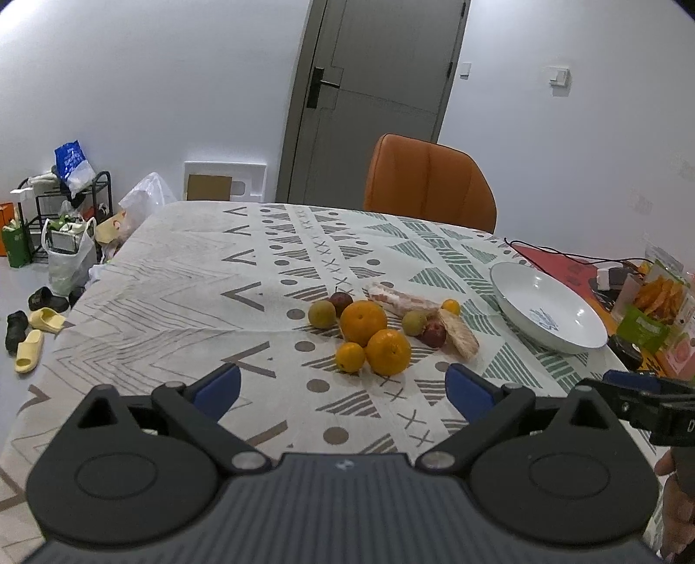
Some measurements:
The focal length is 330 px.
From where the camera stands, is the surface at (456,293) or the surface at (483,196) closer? the surface at (456,293)
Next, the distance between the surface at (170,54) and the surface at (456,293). They're about 167.7 cm apart.
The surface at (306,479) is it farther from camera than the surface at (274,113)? no
